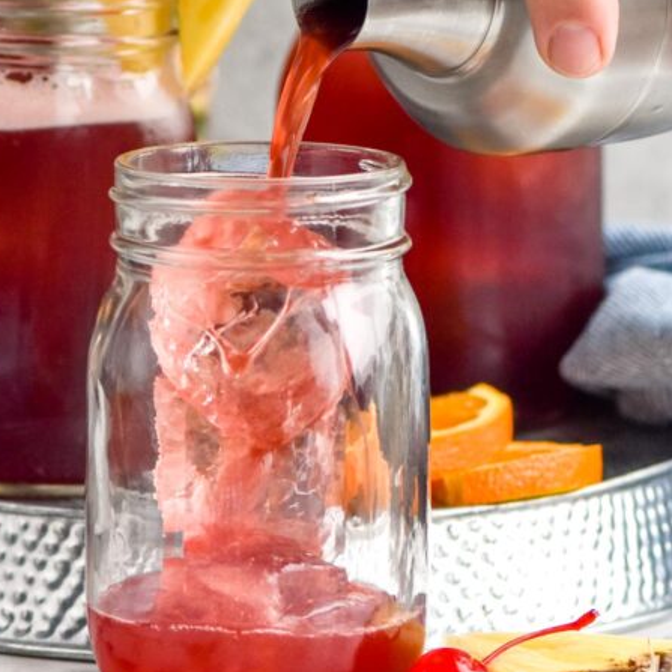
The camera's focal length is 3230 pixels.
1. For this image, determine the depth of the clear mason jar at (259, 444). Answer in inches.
28.3 in
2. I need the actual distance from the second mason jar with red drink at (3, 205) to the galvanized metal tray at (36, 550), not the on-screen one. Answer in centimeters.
8.9 cm
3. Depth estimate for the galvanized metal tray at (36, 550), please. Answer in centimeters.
78.5 cm
